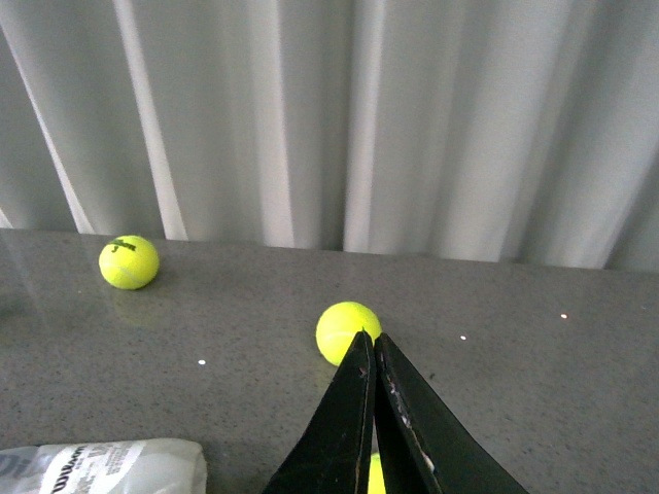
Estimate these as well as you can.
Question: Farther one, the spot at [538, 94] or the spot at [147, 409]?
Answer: spot at [538, 94]

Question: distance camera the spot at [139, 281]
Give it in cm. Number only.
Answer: 52.5

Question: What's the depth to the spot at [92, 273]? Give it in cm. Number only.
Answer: 57.1

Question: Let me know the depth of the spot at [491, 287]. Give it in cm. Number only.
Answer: 56.8

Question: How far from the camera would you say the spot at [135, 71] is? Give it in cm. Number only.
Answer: 49.6

